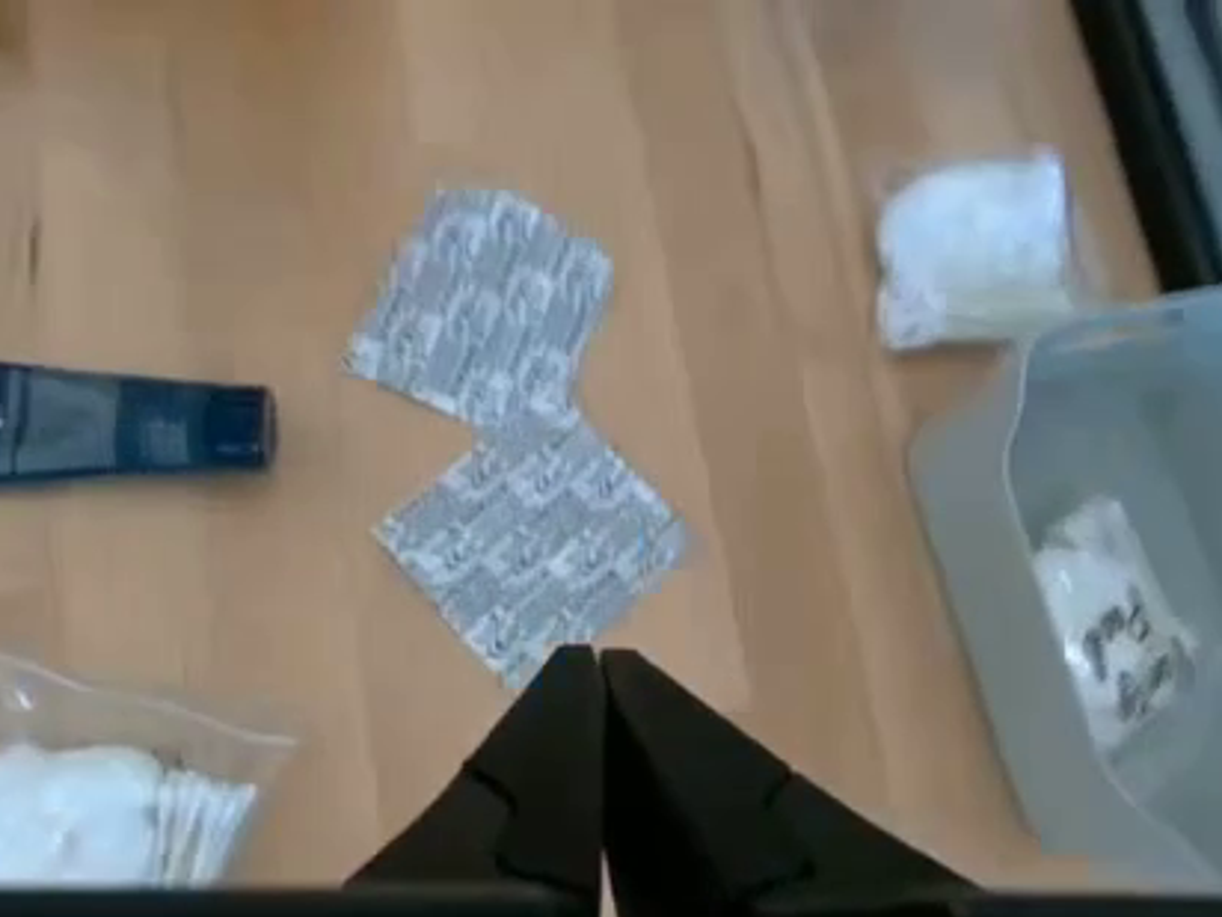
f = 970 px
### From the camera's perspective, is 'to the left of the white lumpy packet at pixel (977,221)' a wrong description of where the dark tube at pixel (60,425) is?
no

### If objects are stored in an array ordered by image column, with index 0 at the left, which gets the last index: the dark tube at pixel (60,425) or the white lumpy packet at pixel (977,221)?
the white lumpy packet

